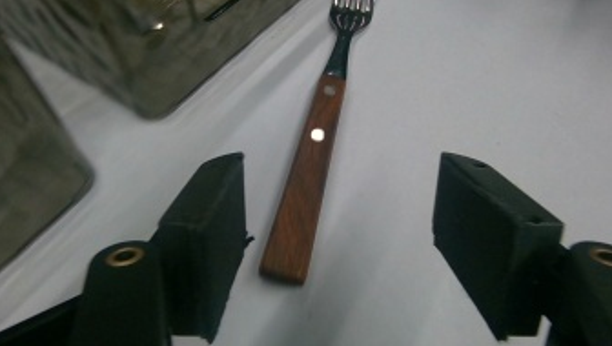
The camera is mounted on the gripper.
How far into the scene is the fork at (312, 177), counting from the camera?
A: 26.9 centimetres
B: 15.6 centimetres
Answer: B: 15.6 centimetres
Which of these is closer to the viewer: pixel (556, 177) or pixel (567, 24)?
A: pixel (567, 24)
B: pixel (556, 177)
Answer: B: pixel (556, 177)
depth from camera for pixel (177, 39)
A: 8.8 centimetres
B: 4.9 centimetres
C: 2.8 centimetres
D: 15.7 centimetres
Answer: D: 15.7 centimetres
How far away from the viewer does pixel (15, 101) sit?
A: 7.2 centimetres
B: 11.1 centimetres
Answer: B: 11.1 centimetres
the depth at pixel (79, 161)?
A: 14.5 centimetres
B: 7.3 centimetres
Answer: A: 14.5 centimetres
Is it pixel (164, 153) or pixel (472, 53) that's farther from the camera?
A: pixel (472, 53)
B: pixel (164, 153)
Answer: A: pixel (472, 53)
